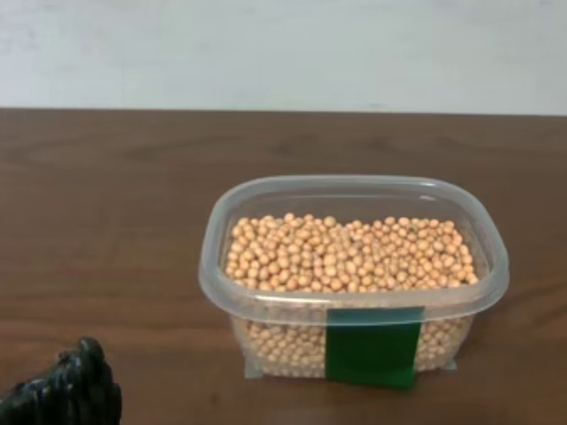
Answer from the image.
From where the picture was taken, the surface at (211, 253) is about 28.8 centimeters away.
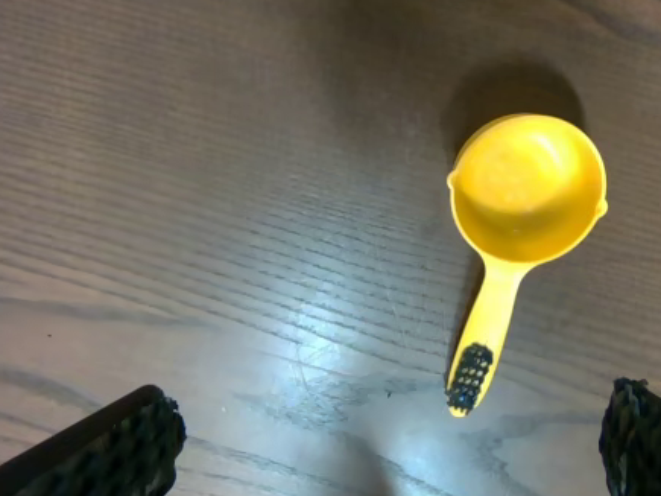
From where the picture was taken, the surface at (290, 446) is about 26.8 centimeters away.
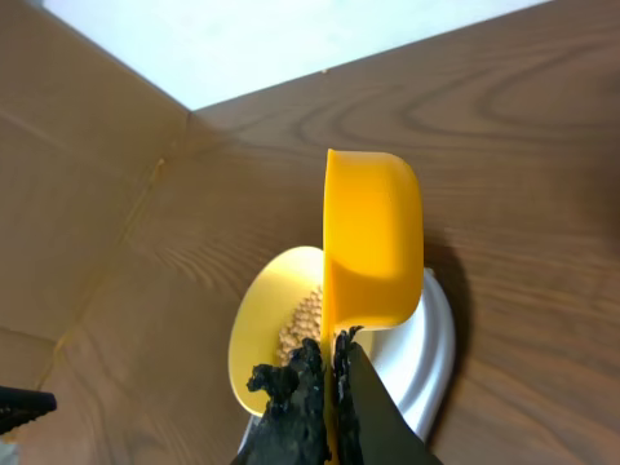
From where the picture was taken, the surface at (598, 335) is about 22.8 centimeters away.
